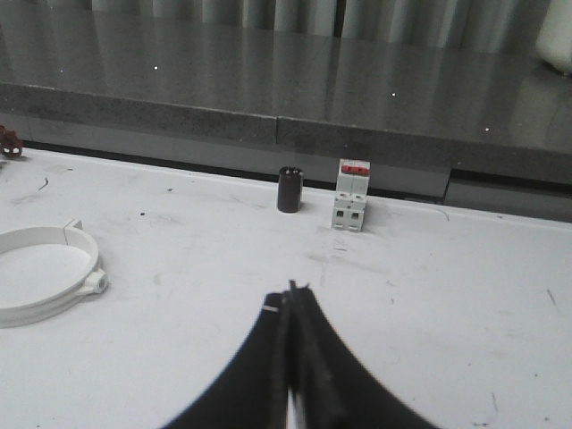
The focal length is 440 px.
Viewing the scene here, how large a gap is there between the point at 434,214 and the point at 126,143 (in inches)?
16.81

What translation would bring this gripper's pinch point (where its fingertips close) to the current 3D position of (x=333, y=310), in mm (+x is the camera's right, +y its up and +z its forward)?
(43, -65, 284)

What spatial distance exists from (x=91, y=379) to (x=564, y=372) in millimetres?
368

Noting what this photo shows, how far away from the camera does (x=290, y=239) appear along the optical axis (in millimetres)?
493

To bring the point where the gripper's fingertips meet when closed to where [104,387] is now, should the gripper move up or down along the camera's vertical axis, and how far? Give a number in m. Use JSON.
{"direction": "down", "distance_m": 0.100}

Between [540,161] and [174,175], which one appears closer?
[540,161]

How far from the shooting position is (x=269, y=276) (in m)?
0.436

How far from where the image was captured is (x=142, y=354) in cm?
34.6

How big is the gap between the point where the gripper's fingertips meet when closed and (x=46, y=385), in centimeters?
28.0

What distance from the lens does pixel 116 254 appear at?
17.78 inches

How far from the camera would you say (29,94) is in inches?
23.55

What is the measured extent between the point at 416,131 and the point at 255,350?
50.4cm

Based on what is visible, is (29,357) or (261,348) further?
(29,357)

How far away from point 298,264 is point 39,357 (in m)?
0.239

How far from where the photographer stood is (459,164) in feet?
1.776

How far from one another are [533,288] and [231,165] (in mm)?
388

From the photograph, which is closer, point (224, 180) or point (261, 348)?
point (261, 348)

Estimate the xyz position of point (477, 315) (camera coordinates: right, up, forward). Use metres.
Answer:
(0.179, -0.102, 0.408)

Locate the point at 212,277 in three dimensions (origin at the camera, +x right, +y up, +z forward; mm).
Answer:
(-69, -71, 430)

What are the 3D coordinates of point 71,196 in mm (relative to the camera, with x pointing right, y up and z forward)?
(-259, 10, 541)

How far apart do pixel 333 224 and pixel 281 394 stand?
44.7cm

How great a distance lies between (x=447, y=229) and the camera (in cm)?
53.0

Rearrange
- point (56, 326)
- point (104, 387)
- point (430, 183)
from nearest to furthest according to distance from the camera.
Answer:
point (104, 387) < point (56, 326) < point (430, 183)

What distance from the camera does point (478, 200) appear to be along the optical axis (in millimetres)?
574

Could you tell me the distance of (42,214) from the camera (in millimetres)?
506

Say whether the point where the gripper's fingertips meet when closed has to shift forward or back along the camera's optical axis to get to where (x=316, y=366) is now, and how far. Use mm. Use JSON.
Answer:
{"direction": "back", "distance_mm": 39}

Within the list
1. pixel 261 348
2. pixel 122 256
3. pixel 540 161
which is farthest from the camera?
pixel 540 161
